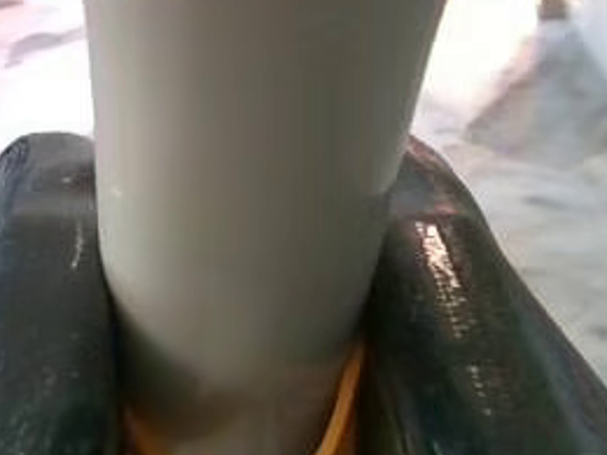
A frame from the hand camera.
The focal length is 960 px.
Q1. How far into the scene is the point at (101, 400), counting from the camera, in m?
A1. It's about 0.06 m away.

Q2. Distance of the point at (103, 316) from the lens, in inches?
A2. Roughly 3 in from the viewpoint.

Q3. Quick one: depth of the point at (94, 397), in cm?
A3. Maybe 6 cm.

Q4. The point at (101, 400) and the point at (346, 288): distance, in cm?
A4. Best guess: 2 cm.

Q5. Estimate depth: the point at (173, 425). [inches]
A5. Its depth is about 3 in.

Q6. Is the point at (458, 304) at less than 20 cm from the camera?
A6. yes

